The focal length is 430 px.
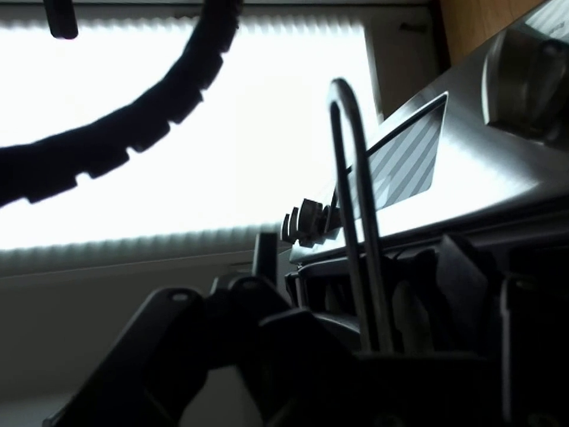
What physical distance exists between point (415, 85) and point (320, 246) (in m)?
1.607

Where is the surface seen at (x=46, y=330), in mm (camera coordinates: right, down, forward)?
(-763, 376, 1379)

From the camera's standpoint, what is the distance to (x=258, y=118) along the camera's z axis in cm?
180.4

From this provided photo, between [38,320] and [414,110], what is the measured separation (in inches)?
55.01

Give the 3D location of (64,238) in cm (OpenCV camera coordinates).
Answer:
(-78.2, 9.0, 153.0)

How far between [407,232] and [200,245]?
1.345 m

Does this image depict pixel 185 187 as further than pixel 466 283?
Yes

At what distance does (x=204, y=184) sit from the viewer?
169.0 centimetres

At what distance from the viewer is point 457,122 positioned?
32.9 cm

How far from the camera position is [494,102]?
0.739ft

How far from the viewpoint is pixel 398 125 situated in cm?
45.7

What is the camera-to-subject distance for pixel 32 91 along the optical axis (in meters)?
1.592

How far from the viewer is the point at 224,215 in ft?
5.529

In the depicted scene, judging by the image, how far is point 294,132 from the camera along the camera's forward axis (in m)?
1.833

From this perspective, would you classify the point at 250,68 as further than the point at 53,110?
Yes

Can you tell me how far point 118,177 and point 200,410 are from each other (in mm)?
871

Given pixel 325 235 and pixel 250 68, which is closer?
pixel 325 235

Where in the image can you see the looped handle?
(357, 208)
